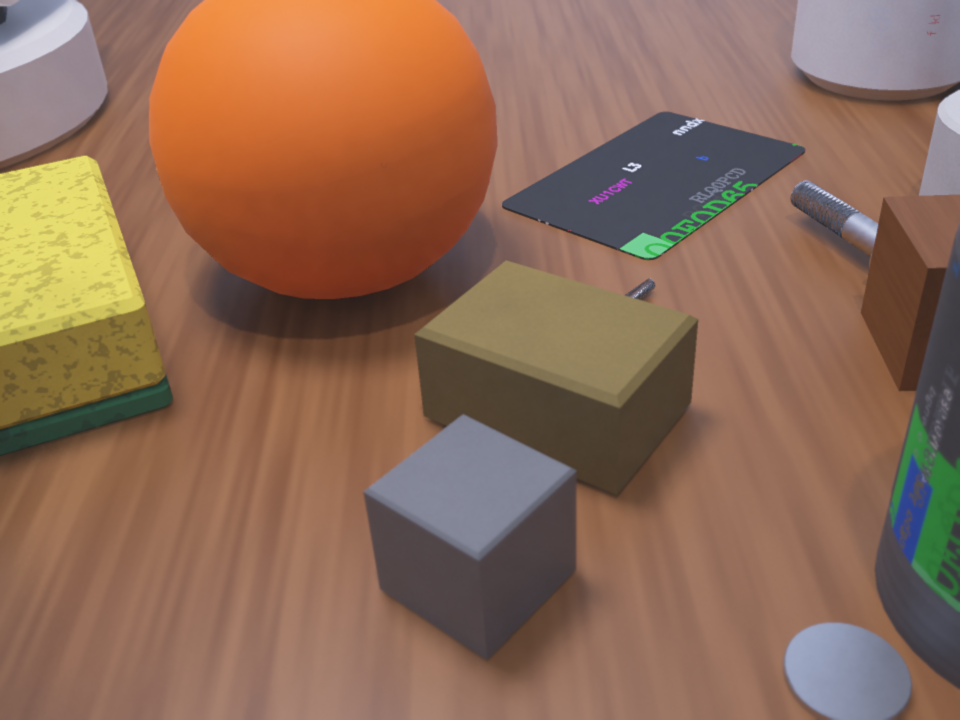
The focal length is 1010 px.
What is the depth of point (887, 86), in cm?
33.4
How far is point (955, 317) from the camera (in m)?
0.136
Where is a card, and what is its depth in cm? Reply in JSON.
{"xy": [654, 183], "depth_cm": 30.0}
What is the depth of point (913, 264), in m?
0.205
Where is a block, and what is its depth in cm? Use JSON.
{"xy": [560, 369], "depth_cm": 18.8}
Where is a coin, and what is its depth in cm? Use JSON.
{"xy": [846, 674], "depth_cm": 15.7}
